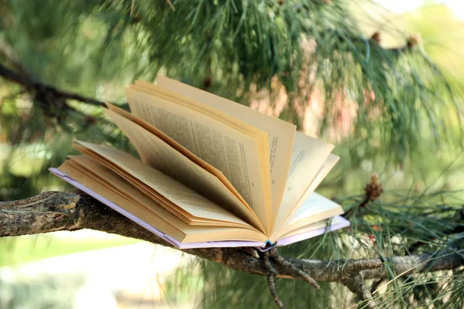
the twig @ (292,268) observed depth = 65.9 cm
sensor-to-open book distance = 63.0 cm
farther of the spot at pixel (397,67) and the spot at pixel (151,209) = the spot at pixel (397,67)
